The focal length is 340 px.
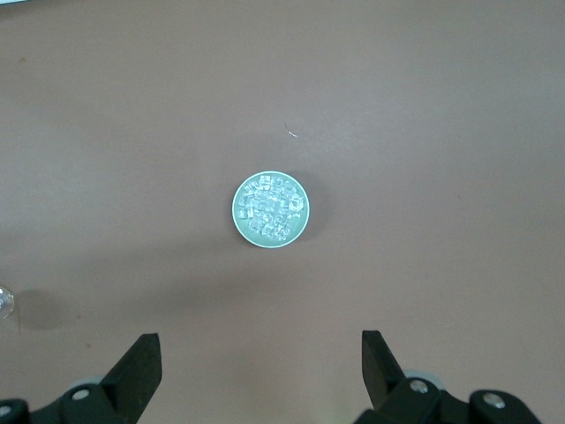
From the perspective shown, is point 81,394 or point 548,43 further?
point 548,43

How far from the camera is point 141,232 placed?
0.65m

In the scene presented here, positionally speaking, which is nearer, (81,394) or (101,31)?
(81,394)

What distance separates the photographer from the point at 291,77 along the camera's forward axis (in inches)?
24.27

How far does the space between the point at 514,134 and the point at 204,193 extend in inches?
23.13

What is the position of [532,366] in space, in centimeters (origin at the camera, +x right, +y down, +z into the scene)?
(50.0, 30.7, 68.1)

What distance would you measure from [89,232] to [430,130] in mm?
668

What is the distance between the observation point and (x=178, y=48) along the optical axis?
0.61 metres

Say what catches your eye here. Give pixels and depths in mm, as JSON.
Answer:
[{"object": "ice", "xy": [270, 206], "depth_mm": 605}]

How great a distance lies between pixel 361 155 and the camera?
0.63 meters

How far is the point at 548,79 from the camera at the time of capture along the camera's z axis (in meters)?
0.62

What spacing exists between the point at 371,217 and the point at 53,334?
0.66m

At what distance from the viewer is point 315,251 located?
0.65m

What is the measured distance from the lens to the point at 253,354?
26.54 inches

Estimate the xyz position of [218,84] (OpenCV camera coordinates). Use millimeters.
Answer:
(-120, -234, 617)

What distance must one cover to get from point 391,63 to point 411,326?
0.50m

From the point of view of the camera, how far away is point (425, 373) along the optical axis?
0.68m
